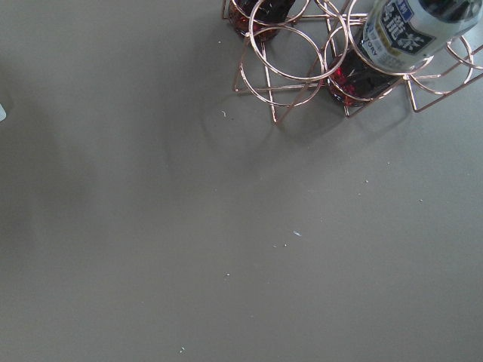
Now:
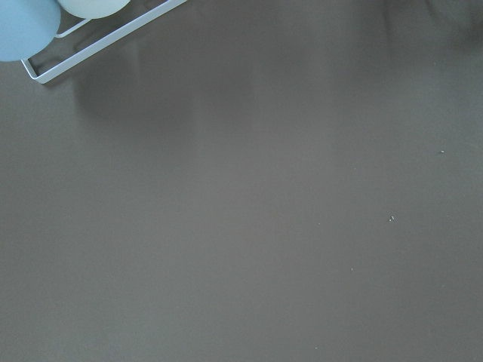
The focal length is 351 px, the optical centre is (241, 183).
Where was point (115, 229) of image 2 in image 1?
out of view
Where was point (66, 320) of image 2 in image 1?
out of view
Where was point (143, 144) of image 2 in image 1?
out of view
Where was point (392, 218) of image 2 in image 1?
[181, 348]
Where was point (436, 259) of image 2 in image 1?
out of view
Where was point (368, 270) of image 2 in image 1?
out of view
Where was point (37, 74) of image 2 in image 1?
out of view
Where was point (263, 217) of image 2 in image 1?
out of view
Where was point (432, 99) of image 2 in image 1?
[214, 224]
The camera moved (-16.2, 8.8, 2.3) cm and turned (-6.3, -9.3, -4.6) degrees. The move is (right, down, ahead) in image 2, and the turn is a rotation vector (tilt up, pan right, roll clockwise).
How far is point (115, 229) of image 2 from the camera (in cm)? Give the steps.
Match in image 1: out of view, so can't triangulate
Depth ≈ 35.1 cm
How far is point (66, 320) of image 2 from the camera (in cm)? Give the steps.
Match in image 1: out of view, so can't triangulate
Depth ≈ 34.7 cm
